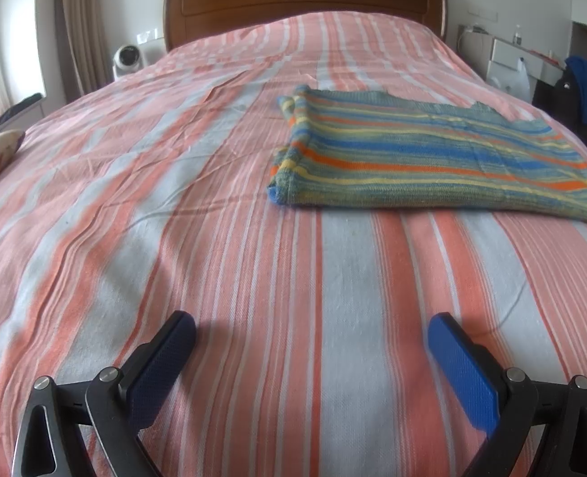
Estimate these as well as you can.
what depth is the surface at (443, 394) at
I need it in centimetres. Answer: Depth: 8.2 centimetres.
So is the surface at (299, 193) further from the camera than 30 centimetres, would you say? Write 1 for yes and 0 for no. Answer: 0
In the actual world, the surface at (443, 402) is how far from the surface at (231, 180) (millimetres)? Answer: It's about 183 millimetres.
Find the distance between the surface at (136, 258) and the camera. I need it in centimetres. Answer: Roughly 14.0 centimetres from the viewpoint.
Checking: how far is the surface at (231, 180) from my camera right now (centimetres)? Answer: Estimated at 19.3 centimetres.
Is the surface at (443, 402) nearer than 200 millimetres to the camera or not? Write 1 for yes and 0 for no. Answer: 1
